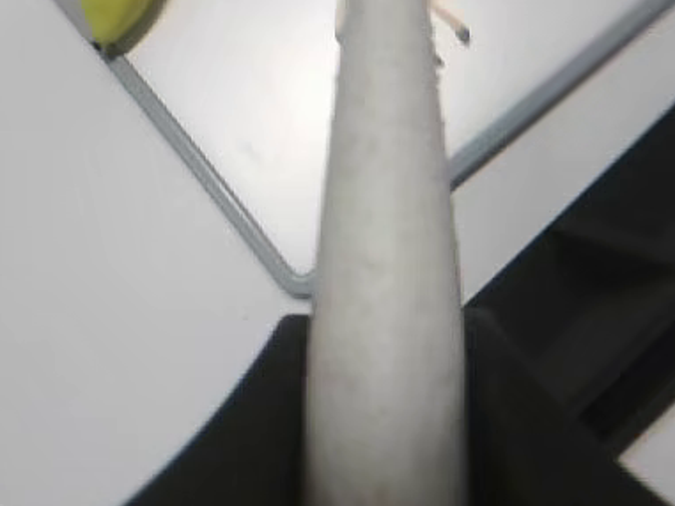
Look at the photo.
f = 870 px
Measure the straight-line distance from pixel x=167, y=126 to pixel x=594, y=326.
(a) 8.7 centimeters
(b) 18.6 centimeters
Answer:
(b) 18.6 centimeters
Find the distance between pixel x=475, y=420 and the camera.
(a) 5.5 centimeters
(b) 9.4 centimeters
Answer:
(b) 9.4 centimeters
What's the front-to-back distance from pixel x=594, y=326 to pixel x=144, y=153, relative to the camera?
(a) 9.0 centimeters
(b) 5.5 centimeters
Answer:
(a) 9.0 centimeters
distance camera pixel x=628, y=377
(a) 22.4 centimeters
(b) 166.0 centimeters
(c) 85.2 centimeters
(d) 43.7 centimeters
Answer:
(a) 22.4 centimeters
